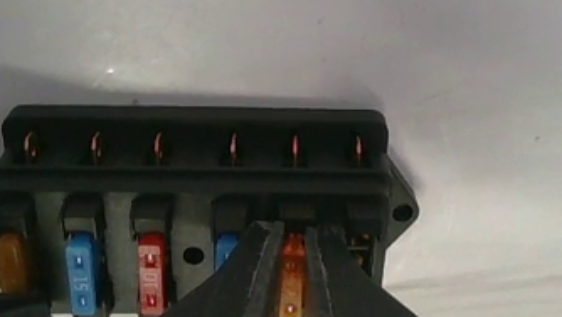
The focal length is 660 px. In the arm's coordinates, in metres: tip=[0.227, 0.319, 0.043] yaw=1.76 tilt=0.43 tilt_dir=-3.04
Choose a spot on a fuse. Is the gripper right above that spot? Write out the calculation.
Fuse: pixel (293, 258)
Going straight down, the gripper lands at: (279, 236)
Gap right in the picture ≈ 0.003 m
Gap up in the picture ≈ -0.006 m
Picture right, in the arm's axes = (cos(yaw), sin(yaw)) = (cos(1.76), sin(1.76)) = (-0.188, 0.982)
Picture up, in the arm's axes = (-sin(yaw), cos(yaw)) = (-0.982, -0.188)
Move = gap right · picture right + gap up · picture up = 0.003 · (-0.188, 0.982) + (-0.006) · (-0.982, -0.188) = (0.005, 0.004) m
Goal = tip + move = (0.227, 0.319) + (0.005, 0.004) = (0.232, 0.323) m
Distance to move = √(0.005² + 0.004²) = 0.006 m
Lined up (within 0.02 m)? 0.006 < 0.02, so yes
